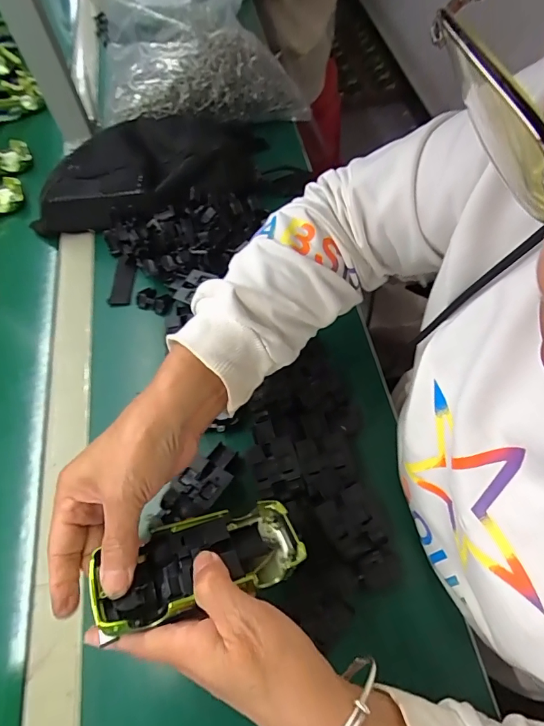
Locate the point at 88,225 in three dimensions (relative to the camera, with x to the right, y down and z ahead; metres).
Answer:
(-0.229, -0.172, 0.543)

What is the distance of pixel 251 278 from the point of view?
326 mm

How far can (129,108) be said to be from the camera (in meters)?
0.593

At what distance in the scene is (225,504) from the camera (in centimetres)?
37.2

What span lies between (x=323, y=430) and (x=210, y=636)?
0.655ft

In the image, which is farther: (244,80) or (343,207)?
(244,80)

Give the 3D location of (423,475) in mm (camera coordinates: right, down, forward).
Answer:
(111, 83, 319)

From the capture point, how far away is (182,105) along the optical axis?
597 mm

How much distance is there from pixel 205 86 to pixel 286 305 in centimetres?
43.9

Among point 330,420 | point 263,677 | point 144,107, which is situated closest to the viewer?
point 263,677

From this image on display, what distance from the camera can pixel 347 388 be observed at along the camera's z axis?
42.1 cm

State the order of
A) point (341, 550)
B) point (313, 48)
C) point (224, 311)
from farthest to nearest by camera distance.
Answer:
1. point (313, 48)
2. point (341, 550)
3. point (224, 311)

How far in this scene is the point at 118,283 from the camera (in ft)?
1.655

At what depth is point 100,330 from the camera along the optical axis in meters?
0.480

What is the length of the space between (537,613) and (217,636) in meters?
0.169

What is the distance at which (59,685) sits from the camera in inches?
12.81

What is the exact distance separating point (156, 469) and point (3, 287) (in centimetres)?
40.1

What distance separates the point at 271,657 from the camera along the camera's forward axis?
0.741 ft

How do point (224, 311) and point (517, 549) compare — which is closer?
point (517, 549)

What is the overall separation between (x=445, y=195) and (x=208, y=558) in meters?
0.269

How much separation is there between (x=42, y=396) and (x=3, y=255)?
21.7cm

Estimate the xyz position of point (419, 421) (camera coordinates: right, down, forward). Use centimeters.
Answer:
(10.4, 4.1, 30.8)

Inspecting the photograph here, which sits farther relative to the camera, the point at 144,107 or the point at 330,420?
the point at 144,107
